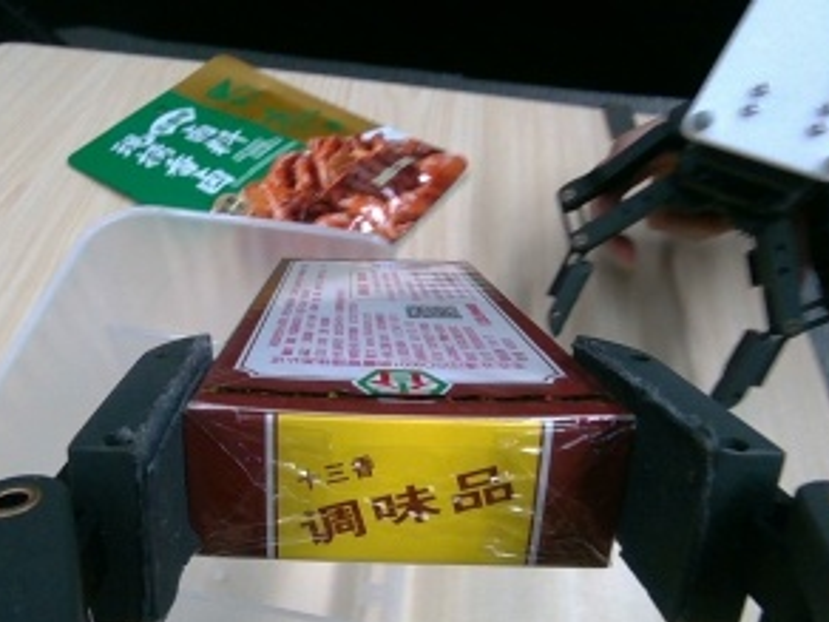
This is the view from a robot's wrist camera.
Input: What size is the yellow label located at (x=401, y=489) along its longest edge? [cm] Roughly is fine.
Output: 3 centimeters
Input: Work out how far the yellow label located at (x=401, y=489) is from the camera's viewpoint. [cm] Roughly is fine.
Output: 8 centimeters
